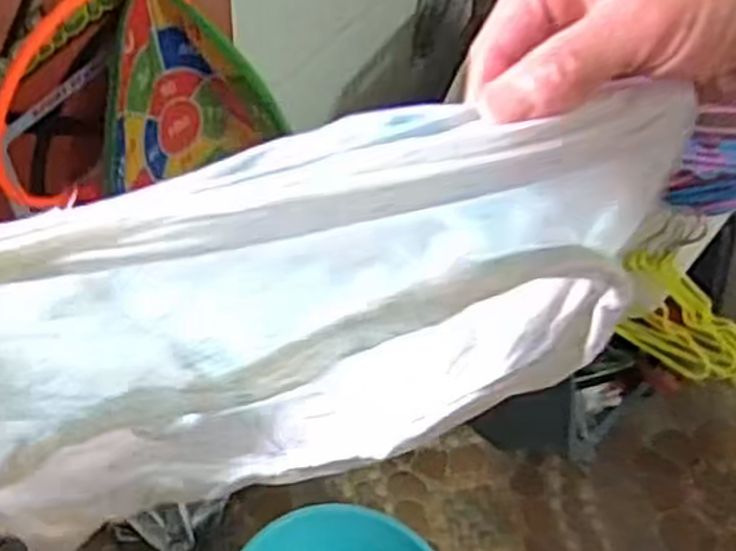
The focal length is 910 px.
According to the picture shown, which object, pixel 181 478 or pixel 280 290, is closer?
pixel 280 290

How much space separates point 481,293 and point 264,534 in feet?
3.863

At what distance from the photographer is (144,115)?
900 millimetres

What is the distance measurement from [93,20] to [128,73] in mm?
55

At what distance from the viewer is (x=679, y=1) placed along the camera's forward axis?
268mm

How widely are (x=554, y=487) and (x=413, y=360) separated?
1270 millimetres

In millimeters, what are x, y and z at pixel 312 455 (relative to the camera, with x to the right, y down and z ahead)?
(-26, 82, 401)

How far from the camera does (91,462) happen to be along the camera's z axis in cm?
40.3

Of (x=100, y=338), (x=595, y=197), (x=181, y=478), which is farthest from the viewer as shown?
(x=181, y=478)

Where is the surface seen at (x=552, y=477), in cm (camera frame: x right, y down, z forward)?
(32.1, 35.7, 159.1)

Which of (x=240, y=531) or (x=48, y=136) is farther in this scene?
(x=240, y=531)

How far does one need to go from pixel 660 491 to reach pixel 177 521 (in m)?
0.865

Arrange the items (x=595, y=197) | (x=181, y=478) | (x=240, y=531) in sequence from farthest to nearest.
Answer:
1. (x=240, y=531)
2. (x=181, y=478)
3. (x=595, y=197)

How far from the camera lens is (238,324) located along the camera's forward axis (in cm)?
30.9

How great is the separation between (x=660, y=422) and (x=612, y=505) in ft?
0.584

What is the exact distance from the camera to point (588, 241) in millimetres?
329

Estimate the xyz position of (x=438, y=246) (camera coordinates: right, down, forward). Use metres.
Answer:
(0.024, -0.009, 0.321)

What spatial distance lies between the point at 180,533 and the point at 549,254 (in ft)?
3.732

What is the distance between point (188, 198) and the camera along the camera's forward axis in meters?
0.275

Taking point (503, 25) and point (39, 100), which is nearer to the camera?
point (503, 25)

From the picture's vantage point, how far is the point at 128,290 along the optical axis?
0.934 feet

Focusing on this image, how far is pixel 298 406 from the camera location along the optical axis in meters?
0.420

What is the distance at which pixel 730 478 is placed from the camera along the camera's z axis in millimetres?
1585
